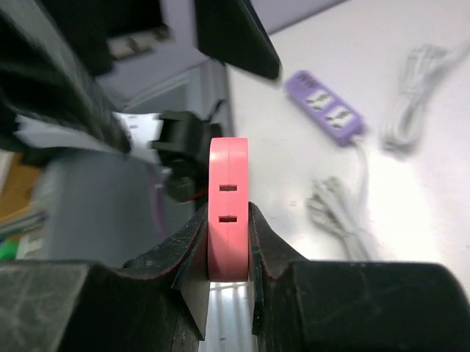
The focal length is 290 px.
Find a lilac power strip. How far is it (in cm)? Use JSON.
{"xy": [325, 110], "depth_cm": 45.9}
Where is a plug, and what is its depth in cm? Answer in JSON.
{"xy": [228, 169], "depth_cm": 12.2}
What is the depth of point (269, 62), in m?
0.160
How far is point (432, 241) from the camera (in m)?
0.355
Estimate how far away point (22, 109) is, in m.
0.141
